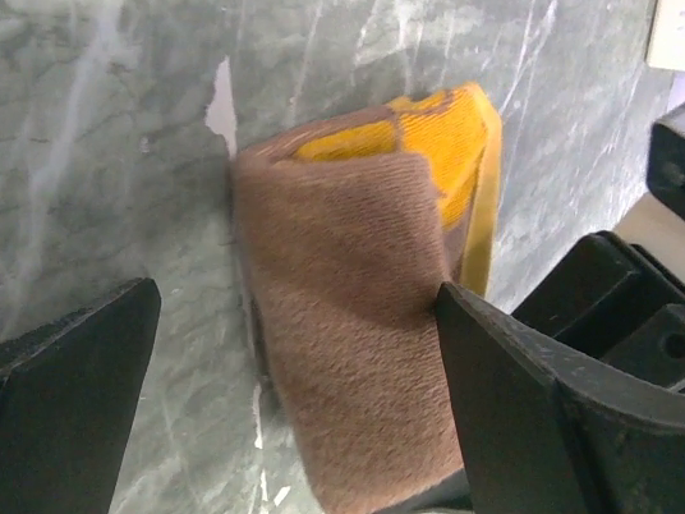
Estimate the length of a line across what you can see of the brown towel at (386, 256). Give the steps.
Physical size ≈ 11.6 cm
Edges: (353, 114), (438, 481)
Size in pixels = sqrt((438 - 353)^2 + (481 - 114)^2) = 377 px
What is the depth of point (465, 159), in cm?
19.5
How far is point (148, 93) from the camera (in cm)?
13.9
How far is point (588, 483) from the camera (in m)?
0.067
